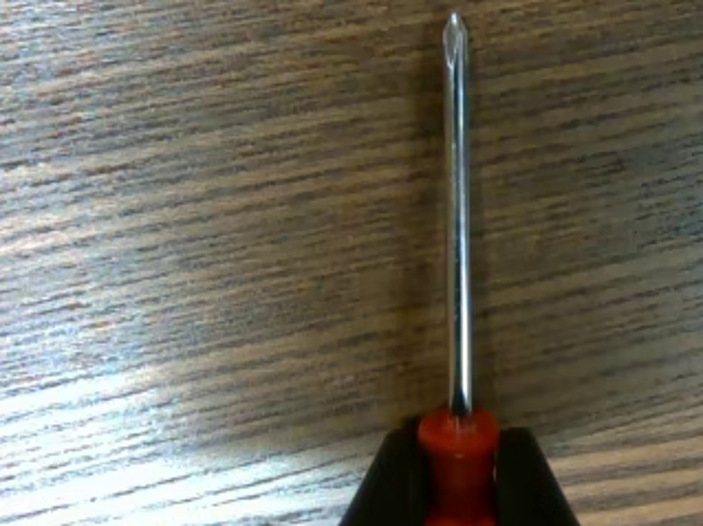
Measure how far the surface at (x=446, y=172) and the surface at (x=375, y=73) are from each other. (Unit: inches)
0.6 in.

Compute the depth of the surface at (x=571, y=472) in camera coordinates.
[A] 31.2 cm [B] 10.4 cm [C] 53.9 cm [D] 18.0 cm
[B]

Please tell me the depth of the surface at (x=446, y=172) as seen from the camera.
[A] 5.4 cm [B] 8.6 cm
[B]

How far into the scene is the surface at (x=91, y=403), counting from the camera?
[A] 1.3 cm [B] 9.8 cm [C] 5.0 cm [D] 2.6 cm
[B]

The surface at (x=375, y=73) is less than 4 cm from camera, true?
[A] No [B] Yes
[A]

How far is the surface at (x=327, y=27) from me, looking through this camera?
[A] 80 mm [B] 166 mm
[A]

